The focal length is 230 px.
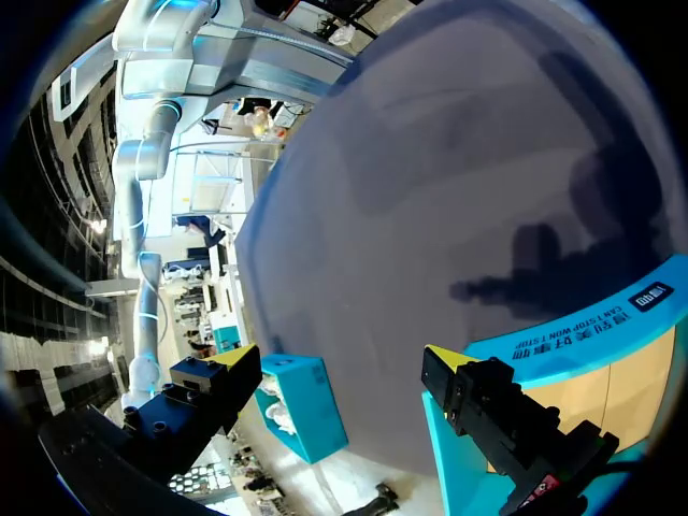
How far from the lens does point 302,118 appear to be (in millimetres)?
2016

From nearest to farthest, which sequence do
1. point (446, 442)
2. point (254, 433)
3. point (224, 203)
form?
point (446, 442)
point (224, 203)
point (254, 433)

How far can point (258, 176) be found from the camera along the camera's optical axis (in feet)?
9.729

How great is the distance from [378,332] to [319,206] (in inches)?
12.48

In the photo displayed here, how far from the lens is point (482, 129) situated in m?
0.233

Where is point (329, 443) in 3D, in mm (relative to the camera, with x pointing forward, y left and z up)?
(489, 35, -504)

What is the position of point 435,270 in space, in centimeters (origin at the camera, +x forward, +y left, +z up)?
(32.0, -14.0, -1.1)

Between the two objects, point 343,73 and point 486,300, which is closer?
point 486,300

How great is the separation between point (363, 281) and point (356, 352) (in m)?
0.162

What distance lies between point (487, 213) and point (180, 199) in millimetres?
4558

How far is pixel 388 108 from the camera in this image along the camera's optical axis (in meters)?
0.349

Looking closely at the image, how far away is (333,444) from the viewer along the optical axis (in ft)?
1.617

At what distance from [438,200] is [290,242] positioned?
455mm

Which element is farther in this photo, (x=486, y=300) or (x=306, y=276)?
(x=306, y=276)

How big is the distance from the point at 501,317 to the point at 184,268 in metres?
4.510

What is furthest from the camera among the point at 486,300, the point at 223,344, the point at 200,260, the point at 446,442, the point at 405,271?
the point at 200,260

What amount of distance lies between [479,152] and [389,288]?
0.268m

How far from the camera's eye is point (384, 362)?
0.409 metres

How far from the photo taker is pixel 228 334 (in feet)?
4.874

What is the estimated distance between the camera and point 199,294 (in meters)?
5.416

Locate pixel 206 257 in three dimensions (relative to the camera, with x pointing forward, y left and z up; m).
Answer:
(3.940, 2.672, 0.115)

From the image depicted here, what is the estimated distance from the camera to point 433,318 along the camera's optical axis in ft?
1.071
